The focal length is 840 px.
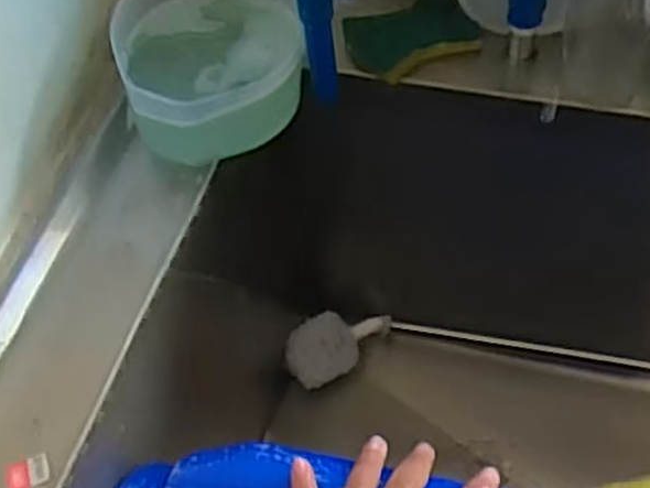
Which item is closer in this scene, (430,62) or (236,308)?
(430,62)

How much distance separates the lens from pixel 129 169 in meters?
0.627

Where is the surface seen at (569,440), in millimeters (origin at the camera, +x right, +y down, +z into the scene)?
(253, 203, 862)

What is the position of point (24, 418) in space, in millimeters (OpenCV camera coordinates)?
(-182, 106, 508)

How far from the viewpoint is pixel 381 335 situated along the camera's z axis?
0.950m

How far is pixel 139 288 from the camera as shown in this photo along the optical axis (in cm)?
55.8

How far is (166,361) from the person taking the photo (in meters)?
0.612

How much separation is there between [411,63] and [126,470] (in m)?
0.371

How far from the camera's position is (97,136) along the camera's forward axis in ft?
2.068

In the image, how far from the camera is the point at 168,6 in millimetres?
662

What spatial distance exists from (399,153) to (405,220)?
3.01 inches

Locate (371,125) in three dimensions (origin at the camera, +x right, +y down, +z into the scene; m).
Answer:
(0.050, -0.126, 0.896)

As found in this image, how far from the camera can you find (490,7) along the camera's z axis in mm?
652

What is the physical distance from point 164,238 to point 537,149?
48.0 centimetres

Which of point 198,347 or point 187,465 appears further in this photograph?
point 198,347

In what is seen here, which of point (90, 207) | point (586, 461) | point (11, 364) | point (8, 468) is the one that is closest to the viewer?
point (8, 468)

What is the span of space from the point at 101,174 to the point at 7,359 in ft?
0.510

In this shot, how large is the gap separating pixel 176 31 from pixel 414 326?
46.4 centimetres

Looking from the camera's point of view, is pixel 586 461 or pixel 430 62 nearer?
pixel 430 62

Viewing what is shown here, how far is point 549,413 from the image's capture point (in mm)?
887

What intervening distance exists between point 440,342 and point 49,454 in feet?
1.845

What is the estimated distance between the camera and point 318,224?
0.921m

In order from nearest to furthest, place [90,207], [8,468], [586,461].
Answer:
[8,468]
[90,207]
[586,461]
